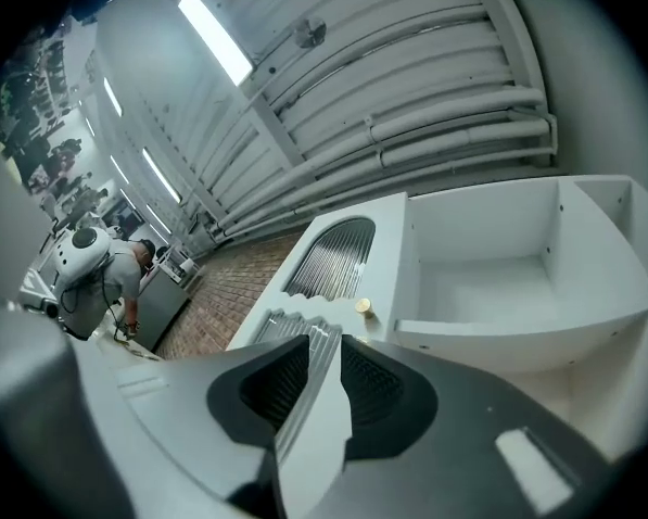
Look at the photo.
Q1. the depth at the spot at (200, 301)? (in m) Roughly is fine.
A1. ~1.54 metres

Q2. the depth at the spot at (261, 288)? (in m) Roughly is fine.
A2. ~1.05 metres

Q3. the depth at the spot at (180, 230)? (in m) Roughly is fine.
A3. ~3.82 metres

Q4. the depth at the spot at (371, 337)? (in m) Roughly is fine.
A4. ~0.18 metres

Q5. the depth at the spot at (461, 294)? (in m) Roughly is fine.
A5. ~0.36 metres

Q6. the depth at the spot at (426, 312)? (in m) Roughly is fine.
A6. ~0.38 metres

